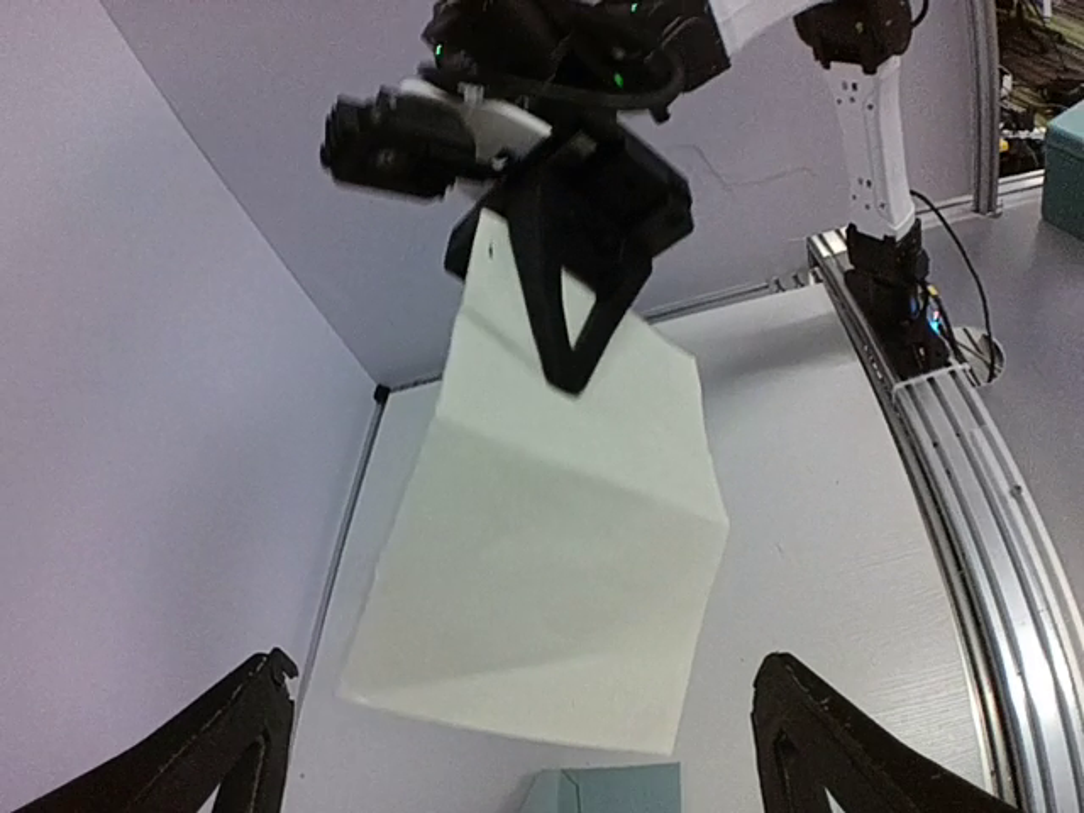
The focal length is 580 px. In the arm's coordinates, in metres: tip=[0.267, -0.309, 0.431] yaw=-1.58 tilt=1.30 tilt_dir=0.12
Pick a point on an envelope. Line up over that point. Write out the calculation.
Envelope: pixel (551, 559)
Spot straight below the gripper: below the image
Gap right in the image ≈ -0.017 m
Gap up in the image ≈ 0.064 m
Image right, in the arm's axes = (cos(yaw), sin(yaw)) = (cos(-1.58), sin(-1.58)) = (-0.009, -1.000)
Image up, in the arm's axes = (-sin(yaw), cos(yaw)) = (1.000, -0.009)
Move = gap right × image right + gap up × image up = -0.017 × (-0.009, -1.000) + 0.064 × (1.000, -0.009) = (0.064, 0.016) m
Goal = tip + move = (0.267, -0.309) + (0.064, 0.016) = (0.331, -0.293) m
Length of the move = √(0.064² + 0.016²) = 0.066 m
Lined up already (within 0.02 m)? 0.066 ≥ 0.02, so no
